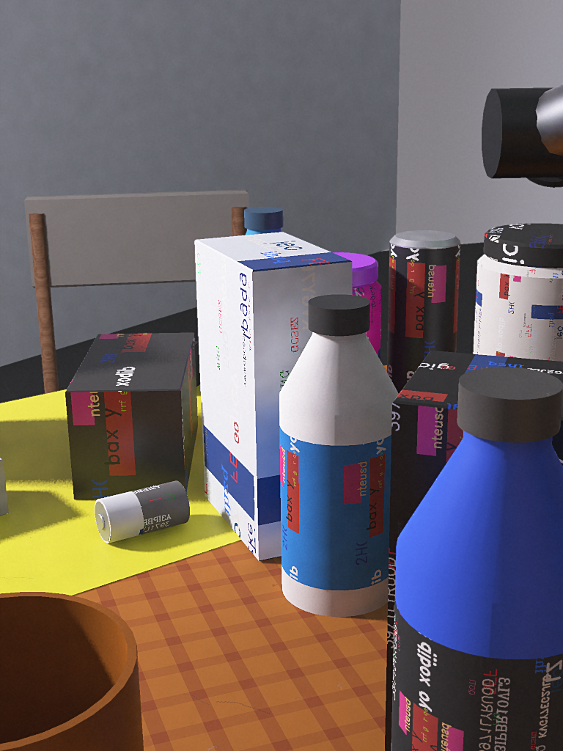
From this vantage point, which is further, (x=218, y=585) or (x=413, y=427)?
(x=218, y=585)

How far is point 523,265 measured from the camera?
64.6 cm

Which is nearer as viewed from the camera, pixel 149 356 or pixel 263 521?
pixel 263 521

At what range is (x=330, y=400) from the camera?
0.486 metres

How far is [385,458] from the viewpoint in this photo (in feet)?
1.645

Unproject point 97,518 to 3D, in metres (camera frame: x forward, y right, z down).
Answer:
(0.596, -0.106, 0.082)

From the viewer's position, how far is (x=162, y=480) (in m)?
0.649

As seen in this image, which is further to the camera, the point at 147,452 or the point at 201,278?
the point at 147,452

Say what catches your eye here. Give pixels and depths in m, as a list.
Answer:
- can (421, 299): 0.764 m

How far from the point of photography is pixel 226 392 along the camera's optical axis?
1.919 ft

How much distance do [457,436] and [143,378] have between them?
1.084 feet

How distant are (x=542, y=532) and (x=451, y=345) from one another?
0.500m

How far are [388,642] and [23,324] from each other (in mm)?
3567

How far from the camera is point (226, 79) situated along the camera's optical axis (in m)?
4.435

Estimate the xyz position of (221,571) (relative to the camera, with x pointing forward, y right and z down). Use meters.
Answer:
(0.564, -0.033, 0.107)

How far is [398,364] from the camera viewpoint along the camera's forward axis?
0.789 meters

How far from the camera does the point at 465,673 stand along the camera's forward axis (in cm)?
30.0

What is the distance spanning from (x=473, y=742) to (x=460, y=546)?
0.061 metres
